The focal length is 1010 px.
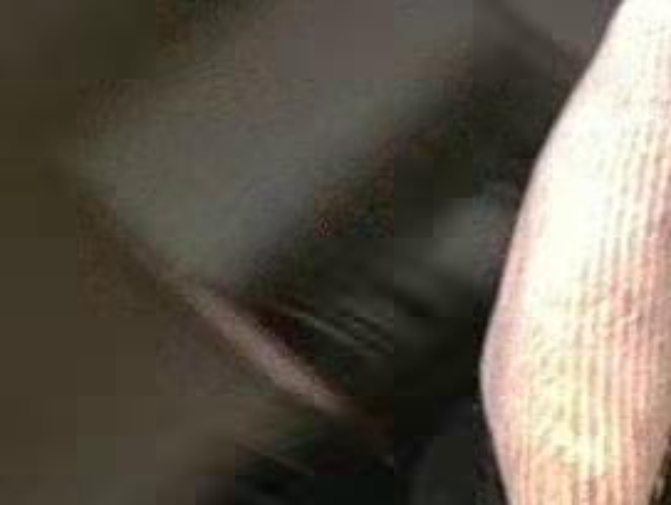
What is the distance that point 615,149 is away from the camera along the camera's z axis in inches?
2.63

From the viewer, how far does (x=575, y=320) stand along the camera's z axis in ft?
0.206

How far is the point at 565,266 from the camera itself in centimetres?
6.4

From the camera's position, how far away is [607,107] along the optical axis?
2.75 inches

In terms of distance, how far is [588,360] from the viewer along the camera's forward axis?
6.2 centimetres

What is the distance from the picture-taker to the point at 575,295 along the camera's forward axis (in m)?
0.063

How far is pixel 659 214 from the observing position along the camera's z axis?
6.4 centimetres

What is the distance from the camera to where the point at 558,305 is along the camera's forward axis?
0.064 metres
